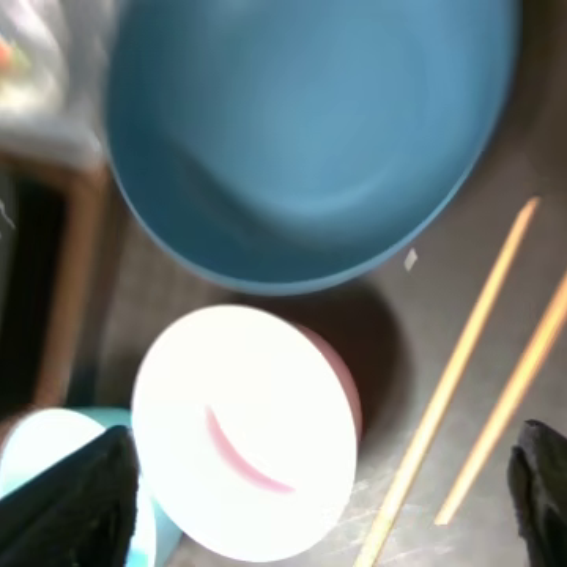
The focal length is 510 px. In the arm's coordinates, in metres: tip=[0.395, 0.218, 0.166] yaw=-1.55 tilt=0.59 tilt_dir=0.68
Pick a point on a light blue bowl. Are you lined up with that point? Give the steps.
Light blue bowl: at (301, 112)
Where the gripper would land: (447, 362)
Offset right in the image ≈ -0.076 m
Offset up in the image ≈ 0.131 m
Image right, in the arm's axes = (cos(yaw), sin(yaw)) = (cos(-1.55), sin(-1.55)) = (0.021, -1.000)
Image up, in the arm's axes = (-sin(yaw), cos(yaw)) = (1.000, 0.021)
Move = offset right * image right + offset up * image up = -0.076 * (0.021, -1.000) + 0.131 * (1.000, 0.021) = (0.129, 0.079) m
New position = tip + move = (0.395, 0.218) + (0.129, 0.079) = (0.524, 0.297) m
Distance to move = sqrt(0.129^2 + 0.079^2) = 0.151 m
Lined up (within 0.02 m)? 0.151 >= 0.02, so no
